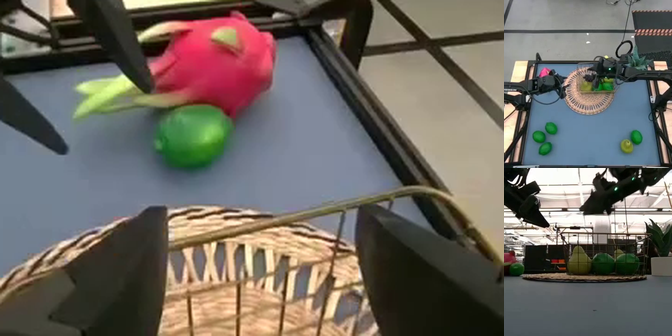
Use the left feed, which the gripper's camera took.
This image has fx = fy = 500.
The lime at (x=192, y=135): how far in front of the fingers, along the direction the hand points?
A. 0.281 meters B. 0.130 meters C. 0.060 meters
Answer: A
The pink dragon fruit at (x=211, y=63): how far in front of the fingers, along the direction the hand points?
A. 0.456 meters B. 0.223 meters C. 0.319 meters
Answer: C
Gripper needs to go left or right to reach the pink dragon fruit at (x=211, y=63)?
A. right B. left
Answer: B
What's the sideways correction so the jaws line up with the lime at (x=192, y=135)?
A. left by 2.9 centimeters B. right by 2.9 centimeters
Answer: A
